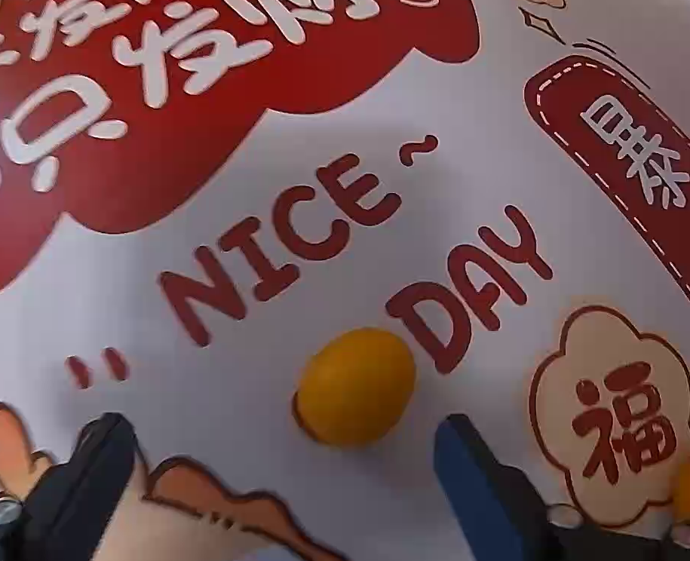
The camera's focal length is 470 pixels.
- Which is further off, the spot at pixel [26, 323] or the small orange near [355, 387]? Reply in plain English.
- Of the spot at pixel [26, 323] and the small orange near [355, 387], the more remote from the camera is the spot at pixel [26, 323].
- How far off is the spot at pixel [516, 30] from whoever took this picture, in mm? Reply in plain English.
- In camera coordinates, the spot at pixel [516, 30] has a depth of 221 millimetres.
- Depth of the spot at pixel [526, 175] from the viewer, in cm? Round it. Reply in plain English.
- From the viewpoint of this photo, the spot at pixel [526, 175] is 18 centimetres away.
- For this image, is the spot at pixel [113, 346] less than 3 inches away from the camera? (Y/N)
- N
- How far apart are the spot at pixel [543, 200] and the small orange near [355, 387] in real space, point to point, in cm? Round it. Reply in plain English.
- The distance separating the spot at pixel [543, 200] and the small orange near [355, 387] is roughly 12 centimetres.
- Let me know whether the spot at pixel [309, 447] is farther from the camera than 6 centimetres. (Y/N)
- Y
